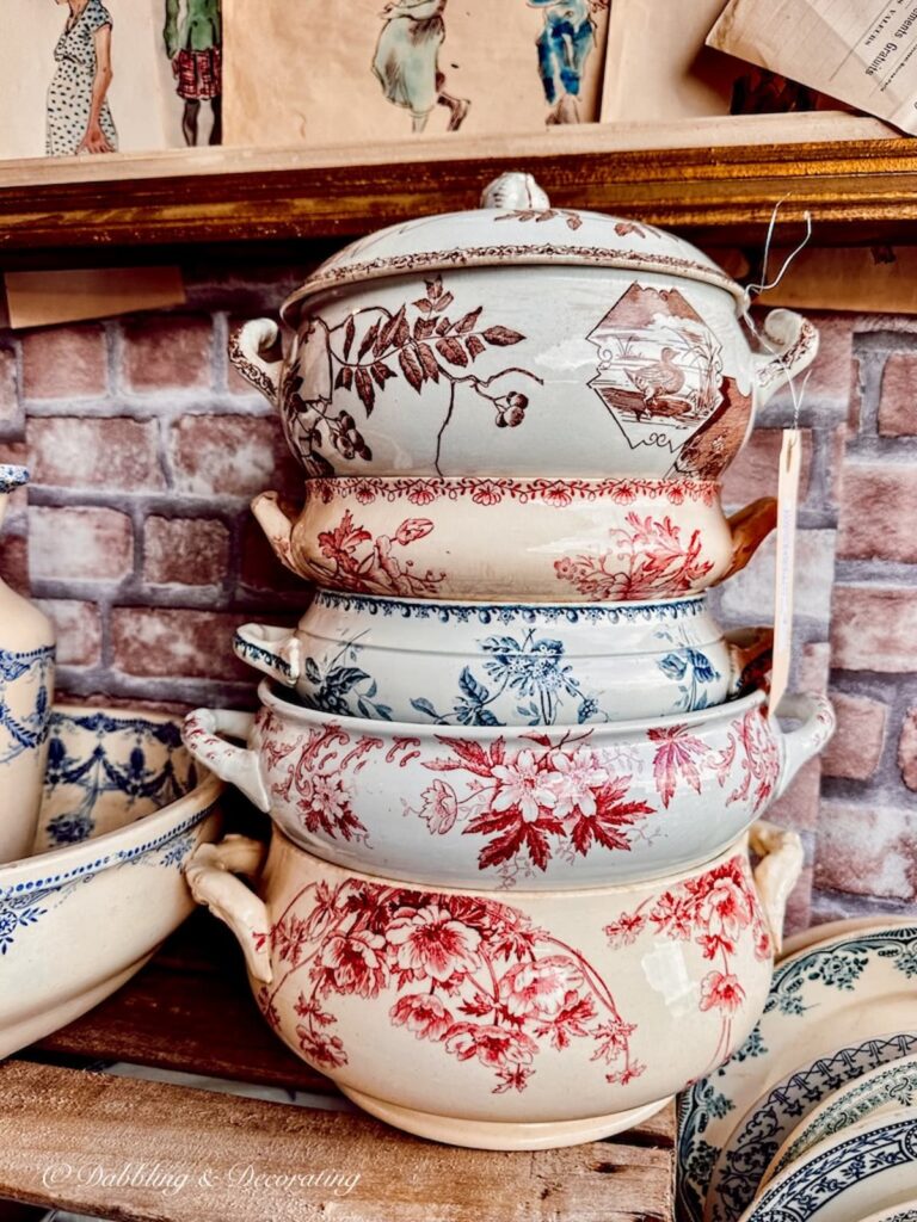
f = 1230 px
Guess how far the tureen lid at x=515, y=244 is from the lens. 56.3 cm.
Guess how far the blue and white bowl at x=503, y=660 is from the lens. 58.9 cm.
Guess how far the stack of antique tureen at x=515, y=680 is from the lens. 58.6 cm.
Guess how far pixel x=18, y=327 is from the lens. 88.5 cm.
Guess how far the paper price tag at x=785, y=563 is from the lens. 63.6 cm.
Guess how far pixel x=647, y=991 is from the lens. 59.2 cm.
